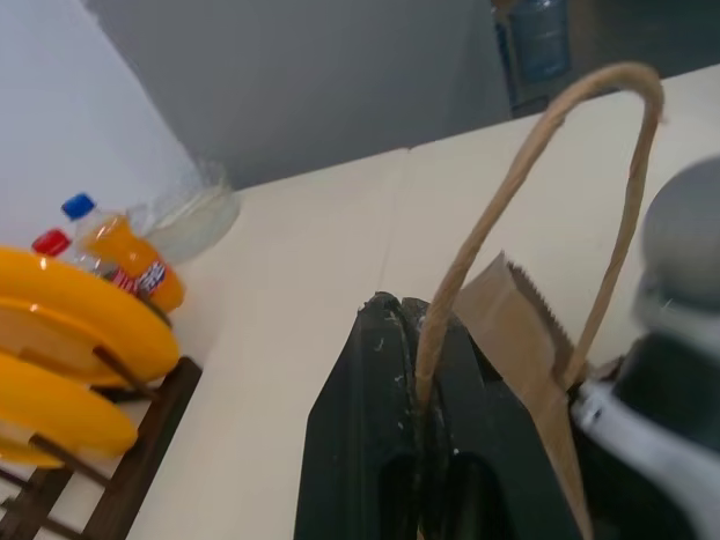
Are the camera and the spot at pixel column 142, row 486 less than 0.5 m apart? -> Yes.
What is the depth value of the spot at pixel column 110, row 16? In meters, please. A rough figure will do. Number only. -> 0.76
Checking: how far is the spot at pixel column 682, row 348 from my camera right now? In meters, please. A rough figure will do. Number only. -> 0.16
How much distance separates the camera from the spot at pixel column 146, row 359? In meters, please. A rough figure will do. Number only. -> 0.37
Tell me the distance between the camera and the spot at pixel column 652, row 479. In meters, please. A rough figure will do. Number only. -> 0.15
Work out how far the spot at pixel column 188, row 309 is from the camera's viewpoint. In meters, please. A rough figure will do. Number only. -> 0.51
